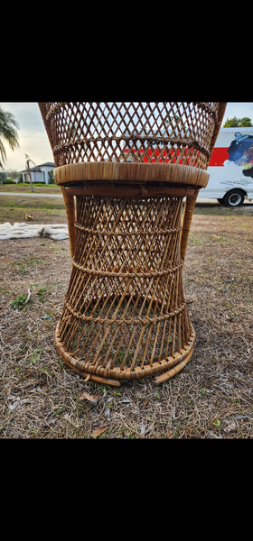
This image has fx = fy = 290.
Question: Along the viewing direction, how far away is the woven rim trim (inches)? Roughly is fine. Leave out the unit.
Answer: 27

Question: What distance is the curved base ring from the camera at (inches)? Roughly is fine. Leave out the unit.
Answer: 33

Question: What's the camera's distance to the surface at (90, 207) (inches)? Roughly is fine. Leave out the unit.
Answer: 34

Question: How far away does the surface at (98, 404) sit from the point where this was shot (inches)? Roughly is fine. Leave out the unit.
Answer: 31

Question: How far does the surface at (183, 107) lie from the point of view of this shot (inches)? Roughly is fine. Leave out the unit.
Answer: 29

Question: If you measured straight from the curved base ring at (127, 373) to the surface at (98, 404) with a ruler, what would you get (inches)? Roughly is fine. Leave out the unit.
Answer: 5

